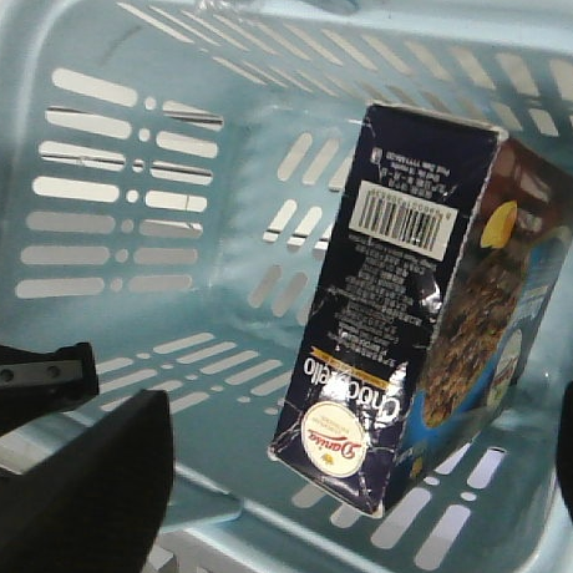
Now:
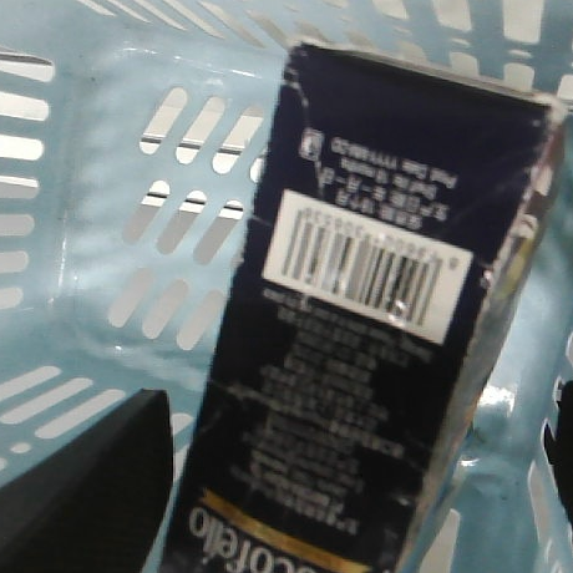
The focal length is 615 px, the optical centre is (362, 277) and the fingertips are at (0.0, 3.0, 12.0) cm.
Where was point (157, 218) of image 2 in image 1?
[287, 227]
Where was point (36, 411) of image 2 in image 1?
[200, 358]
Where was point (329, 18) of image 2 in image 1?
[407, 83]
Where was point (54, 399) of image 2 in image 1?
[211, 352]
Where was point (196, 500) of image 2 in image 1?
[308, 353]
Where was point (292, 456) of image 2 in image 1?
[360, 324]
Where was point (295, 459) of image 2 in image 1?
[362, 325]
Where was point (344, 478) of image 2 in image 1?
[388, 336]
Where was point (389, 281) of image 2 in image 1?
[415, 227]
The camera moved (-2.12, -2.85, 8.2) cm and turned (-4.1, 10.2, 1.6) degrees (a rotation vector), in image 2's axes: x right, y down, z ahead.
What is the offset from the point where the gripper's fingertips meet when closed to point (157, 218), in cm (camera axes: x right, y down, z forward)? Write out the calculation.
Same point in image 1: (287, 227)
Lens distortion: small
Without the rotation = (287, 227) rotated by (4.1, -10.2, -1.6) degrees = (169, 183)
Disparity in y = 183 - 218 = -35 px
Pixels from centre = 183 - 277 = -94 px
Depth = (focal length · move down - pixels from centre · move ahead) / disparity = (615 · (-2.85) - (-94) · 8.2) / (-35) = (-1752.75 - (-770.8)) / (-35) = -981.95 / (-35) = 28.1 cm
Right of the camera = (x - centre x) · depth / focal length = (157 - 362) · 28.1 / 615 = -9.4 cm
Down from the camera = (y - centre y) · depth / focal length = (218 - 277) · 28.1 / 615 = -2.7 cm
Offset = (right, down, depth) - fingertips = (-9.4, -2.7, 28.1) - (0.0, 3.0, 12.0) = (-9.4, -5.7, 16.1) cm
Would closing now pinch that exact spot? no
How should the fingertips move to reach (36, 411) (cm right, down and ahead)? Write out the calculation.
Same point in image 1: (200, 358)
Lens distortion: small
Without the rotation = (200, 358) rotated by (4.1, -10.2, -1.6) degrees = (79, 324)
Disparity in y = 324 - 411 = -87 px
Pixels from centre = 324 - 277 = 47 px
Depth = (focal length · move down - pixels from centre · move ahead) / disparity = (615 · (-2.85) - 47 · 8.2) / (-87) = (-1752.75 - 385.4) / (-87) = -2138.15 / (-87) = 24.6 cm
Right of the camera ≈ -12.9 cm
Down from the camera ≈ 5.3 cm
Offset = (right, down, depth) - fingertips = (-12.9, 5.3, 24.6) - (0.0, 3.0, 12.0) = (-12.9, 2.3, 12.6) cm
Would closing now pinch that exact spot? no
